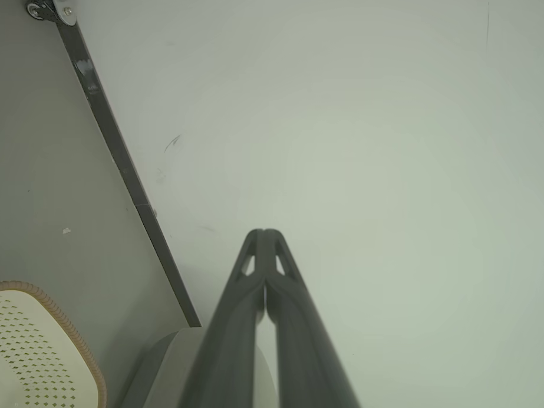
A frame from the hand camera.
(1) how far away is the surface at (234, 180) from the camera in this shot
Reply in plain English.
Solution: The surface at (234, 180) lies at roughly 741 mm from the camera.
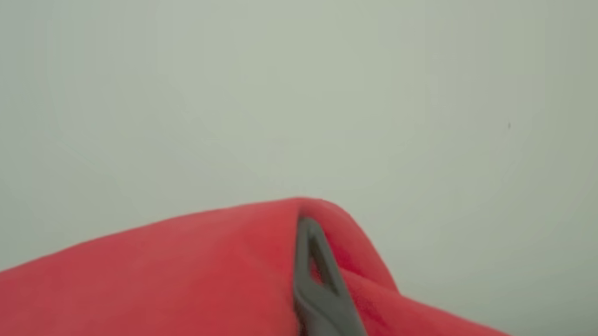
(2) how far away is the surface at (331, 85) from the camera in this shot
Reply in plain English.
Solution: The surface at (331, 85) lies at roughly 641 mm from the camera.
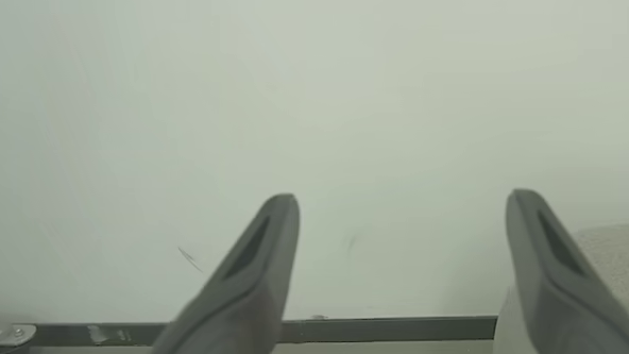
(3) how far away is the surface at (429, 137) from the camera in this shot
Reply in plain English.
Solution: The surface at (429, 137) lies at roughly 693 mm from the camera.
